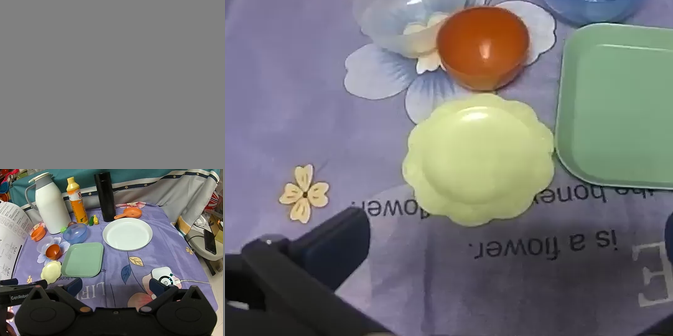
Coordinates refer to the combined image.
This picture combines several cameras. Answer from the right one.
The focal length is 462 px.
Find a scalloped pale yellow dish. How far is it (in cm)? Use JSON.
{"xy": [480, 167], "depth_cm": 29.1}
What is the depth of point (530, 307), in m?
0.239
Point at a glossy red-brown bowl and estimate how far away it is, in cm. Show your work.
Pixel: (484, 46)
Edges: (441, 64), (529, 32)
Span in the image = √((529 − 441)² + (64 − 32)²) = 94 px
True span ≈ 6.4 cm
Distance from the camera = focal length × true span ÷ span in the image = 462 × 6.4 ÷ 94 = 31.5 cm
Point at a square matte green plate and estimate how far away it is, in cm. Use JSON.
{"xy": [657, 108], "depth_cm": 31.6}
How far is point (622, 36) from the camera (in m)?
0.351
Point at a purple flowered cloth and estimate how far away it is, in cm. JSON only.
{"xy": [262, 87], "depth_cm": 34.7}
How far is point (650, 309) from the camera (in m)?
0.233
